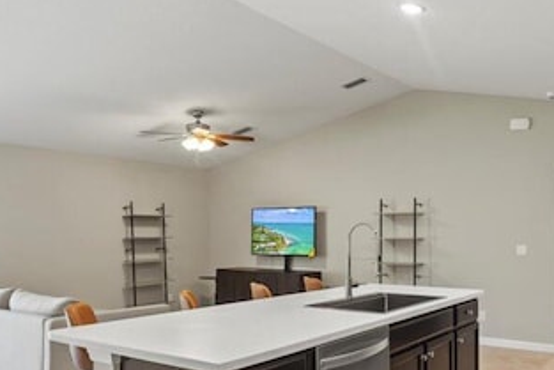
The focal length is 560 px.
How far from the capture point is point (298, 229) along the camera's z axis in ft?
25.9

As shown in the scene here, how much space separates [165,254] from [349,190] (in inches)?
119

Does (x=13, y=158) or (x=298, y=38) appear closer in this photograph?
(x=298, y=38)

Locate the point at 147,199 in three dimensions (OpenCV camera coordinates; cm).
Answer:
(-179, 24, 867)

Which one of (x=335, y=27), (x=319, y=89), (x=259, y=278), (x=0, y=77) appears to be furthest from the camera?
(x=259, y=278)

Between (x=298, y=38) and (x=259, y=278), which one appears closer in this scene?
(x=298, y=38)

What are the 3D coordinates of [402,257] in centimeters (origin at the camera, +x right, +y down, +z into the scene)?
(160, 92, 689)

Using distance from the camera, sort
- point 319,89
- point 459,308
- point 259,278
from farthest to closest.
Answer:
1. point 259,278
2. point 319,89
3. point 459,308

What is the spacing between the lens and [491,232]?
20.2 feet

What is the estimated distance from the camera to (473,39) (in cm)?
411

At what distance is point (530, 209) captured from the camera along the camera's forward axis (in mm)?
5889

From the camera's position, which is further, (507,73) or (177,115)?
(177,115)

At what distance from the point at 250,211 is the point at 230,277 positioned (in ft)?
3.49

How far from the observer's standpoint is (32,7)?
14.1 feet

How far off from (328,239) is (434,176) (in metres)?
1.80

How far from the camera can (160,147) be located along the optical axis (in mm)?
8046

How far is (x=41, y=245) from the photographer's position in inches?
295

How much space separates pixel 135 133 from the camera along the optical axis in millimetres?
7276

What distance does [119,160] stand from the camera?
8.38 meters

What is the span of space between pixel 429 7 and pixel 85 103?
12.6 feet

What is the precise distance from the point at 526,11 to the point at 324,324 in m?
2.20

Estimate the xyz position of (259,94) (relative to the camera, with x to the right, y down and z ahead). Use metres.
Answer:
(-0.15, -0.97, 6.41)

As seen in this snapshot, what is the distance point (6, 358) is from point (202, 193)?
509 cm
